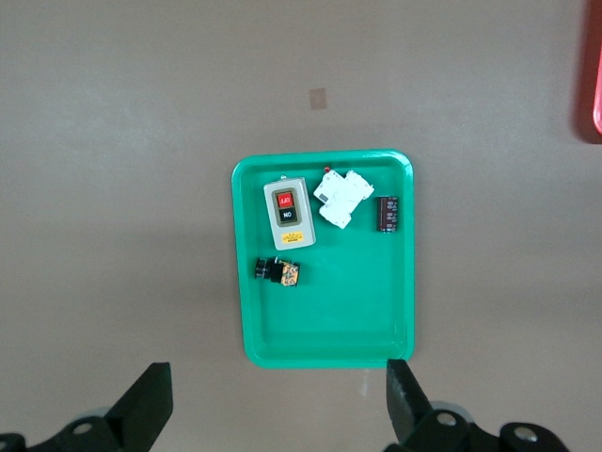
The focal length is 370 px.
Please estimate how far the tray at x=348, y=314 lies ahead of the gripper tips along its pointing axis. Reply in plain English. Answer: The along-axis distance from the fingertips to the tray at x=348, y=314 works out to 41 cm.
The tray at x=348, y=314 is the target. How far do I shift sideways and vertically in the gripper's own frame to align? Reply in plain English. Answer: In the gripper's frame, pointing the fingers straight at the tray at x=348, y=314 calls for a shift of 8 cm to the right and 11 cm down.
